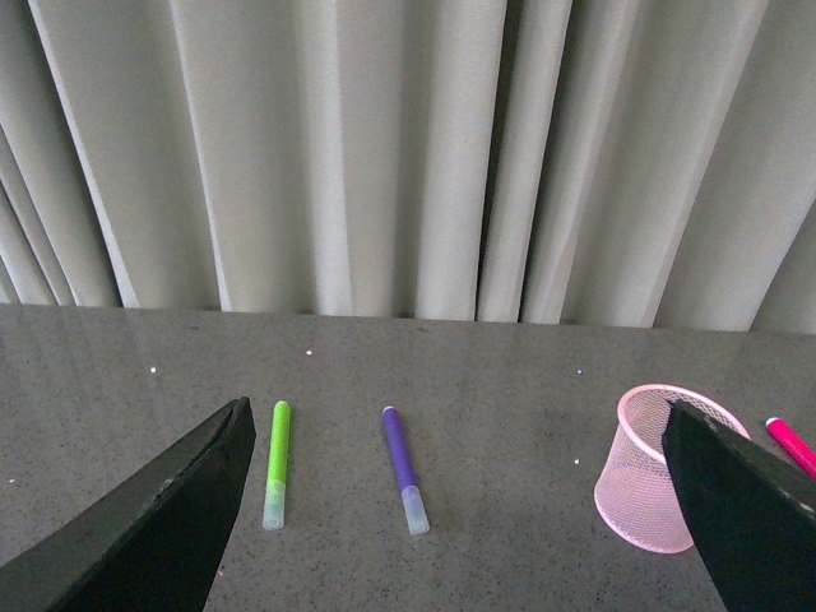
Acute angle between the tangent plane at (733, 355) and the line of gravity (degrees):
90
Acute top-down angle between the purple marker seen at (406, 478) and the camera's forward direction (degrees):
14
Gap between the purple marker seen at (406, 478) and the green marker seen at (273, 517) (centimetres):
8.8
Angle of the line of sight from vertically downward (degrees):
60
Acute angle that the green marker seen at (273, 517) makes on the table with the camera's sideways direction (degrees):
82
